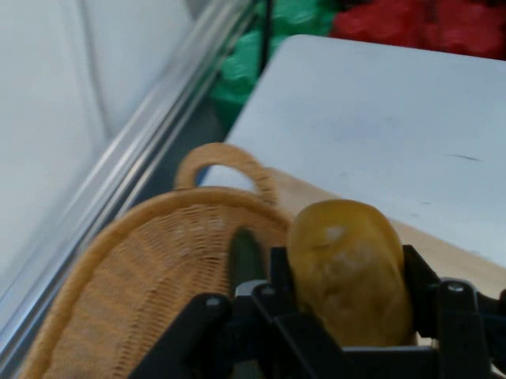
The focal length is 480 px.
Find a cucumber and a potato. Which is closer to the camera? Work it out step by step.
Cucumber: at (247, 257), depth ~ 47.4 cm
Potato: at (349, 271), depth ~ 14.8 cm
Compare the depths: 14.8 < 47.4
Closer to the camera: potato
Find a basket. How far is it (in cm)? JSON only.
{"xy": [143, 269], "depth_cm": 51.3}
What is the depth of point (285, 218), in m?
0.45
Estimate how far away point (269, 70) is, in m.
0.72
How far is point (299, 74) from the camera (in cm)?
69.8
